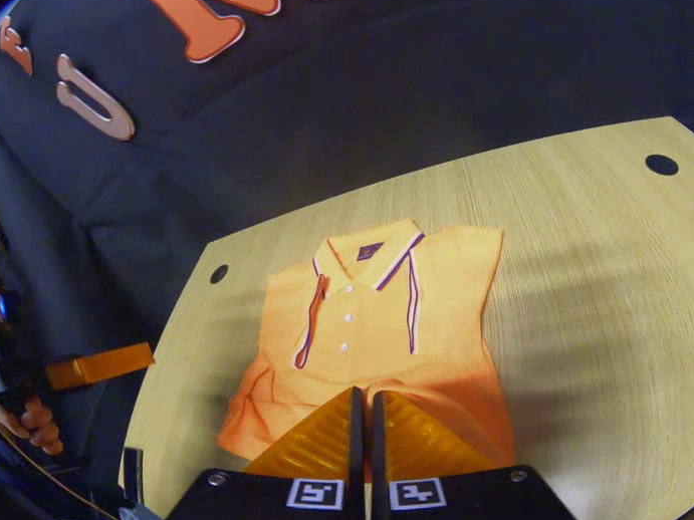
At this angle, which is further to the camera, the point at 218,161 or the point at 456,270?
the point at 218,161

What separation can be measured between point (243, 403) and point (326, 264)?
9.57 inches

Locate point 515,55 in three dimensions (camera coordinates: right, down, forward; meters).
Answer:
(0.220, -0.309, 0.302)

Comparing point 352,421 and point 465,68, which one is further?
point 465,68

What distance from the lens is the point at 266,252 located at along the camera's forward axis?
593 millimetres

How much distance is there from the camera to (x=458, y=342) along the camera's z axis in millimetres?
285

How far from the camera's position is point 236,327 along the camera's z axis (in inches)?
18.88

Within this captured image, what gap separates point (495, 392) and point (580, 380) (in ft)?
0.25

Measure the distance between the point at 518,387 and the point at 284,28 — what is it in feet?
1.74

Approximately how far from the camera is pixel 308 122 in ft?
1.50

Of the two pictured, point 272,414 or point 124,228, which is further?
point 124,228

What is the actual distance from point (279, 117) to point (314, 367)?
410 mm

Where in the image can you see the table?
[670,310]

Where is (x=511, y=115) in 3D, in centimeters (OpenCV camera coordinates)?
(24.4, -24.5, 39.2)

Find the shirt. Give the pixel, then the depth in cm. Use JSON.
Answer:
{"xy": [379, 320], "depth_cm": 35.4}

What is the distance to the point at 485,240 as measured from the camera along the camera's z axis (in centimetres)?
35.1

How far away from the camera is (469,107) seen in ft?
1.30

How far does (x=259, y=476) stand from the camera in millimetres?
68

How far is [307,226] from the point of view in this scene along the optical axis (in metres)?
0.58
